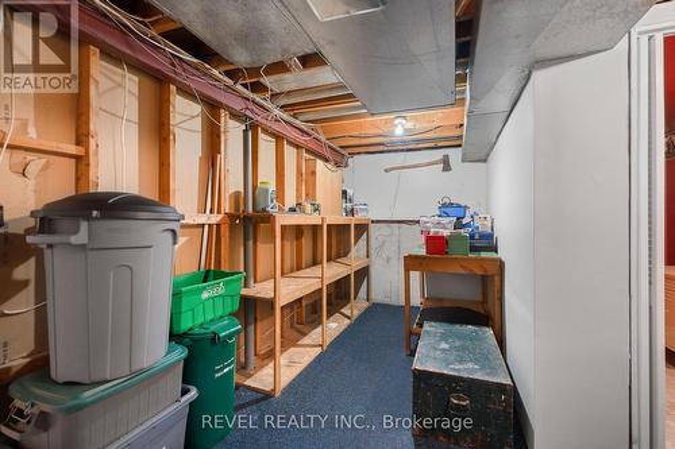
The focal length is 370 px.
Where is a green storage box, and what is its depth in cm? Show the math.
Location: (204, 297)
Opposite edges: (172, 316), (243, 275)
Apparent size = sqrt((243 - 172)^2 + (316 - 275)^2) = 82 px
Real size: about 40.2 cm
Depth = focal length * real size / apparent size = 370 * 40.2 / 82 = 181.4 cm
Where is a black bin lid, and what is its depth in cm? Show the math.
Location: (108, 206)
Opposite edges: (33, 211), (181, 215)
Apparent size = sqrt((181 - 33)^2 + (215 - 211)^2) = 148 px
Real size: about 51.9 cm
Depth = focal length * real size / apparent size = 370 * 51.9 / 148 = 129.8 cm
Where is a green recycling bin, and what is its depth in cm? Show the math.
Location: (211, 380)
Opposite edges: (205, 448), (215, 320)
Apparent size = sqrt((215 - 205)^2 + (448 - 320)^2) = 128 px
Real size: about 60.2 cm
Depth = focal length * real size / apparent size = 370 * 60.2 / 128 = 174.0 cm
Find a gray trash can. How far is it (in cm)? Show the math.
Location: (107, 282)
Opposite edges: (100, 380), (111, 192)
Apparent size = sqrt((111 - 100)^2 + (380 - 192)^2) = 188 px
Real size: about 65.5 cm
Depth = focal length * real size / apparent size = 370 * 65.5 / 188 = 128.9 cm
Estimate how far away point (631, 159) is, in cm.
142.1
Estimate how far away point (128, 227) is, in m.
1.297
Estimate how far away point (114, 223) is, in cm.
126.6
